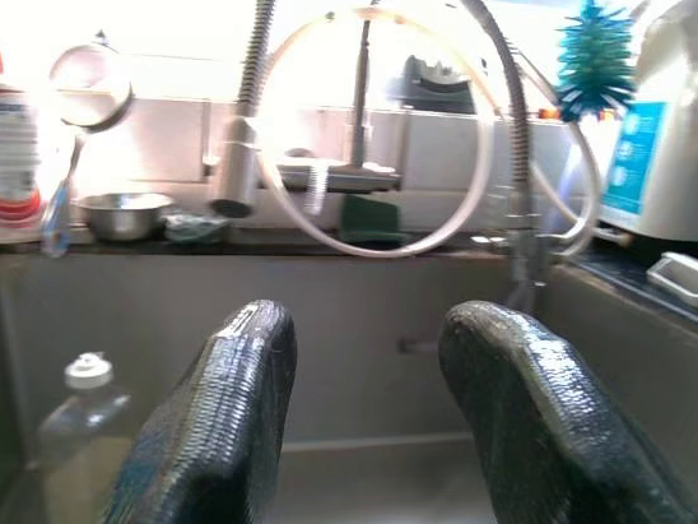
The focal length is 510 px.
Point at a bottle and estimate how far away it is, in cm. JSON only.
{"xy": [87, 435], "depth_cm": 37.7}
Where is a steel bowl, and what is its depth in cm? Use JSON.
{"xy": [115, 218], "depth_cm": 44.6}
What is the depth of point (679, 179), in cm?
45.1
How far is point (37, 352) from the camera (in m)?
0.47
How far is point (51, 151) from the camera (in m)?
0.43
